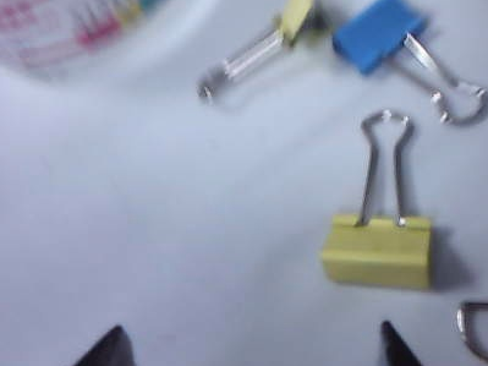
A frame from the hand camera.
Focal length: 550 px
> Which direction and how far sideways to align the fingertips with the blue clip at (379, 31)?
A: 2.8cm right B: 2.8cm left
A
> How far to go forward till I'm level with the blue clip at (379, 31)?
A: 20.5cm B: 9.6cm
B
